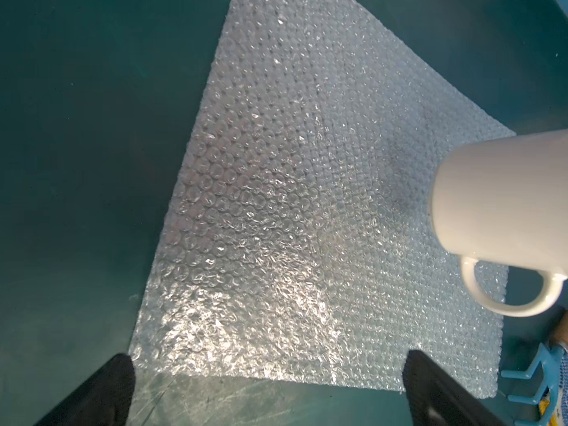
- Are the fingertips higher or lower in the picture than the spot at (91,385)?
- higher
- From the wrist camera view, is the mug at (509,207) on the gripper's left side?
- nope
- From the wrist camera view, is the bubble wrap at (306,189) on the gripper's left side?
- nope
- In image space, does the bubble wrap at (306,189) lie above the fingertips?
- yep
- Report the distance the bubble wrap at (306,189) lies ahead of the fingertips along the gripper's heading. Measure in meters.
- about 0.125m
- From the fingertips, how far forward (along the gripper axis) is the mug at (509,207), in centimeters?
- about 7.1cm
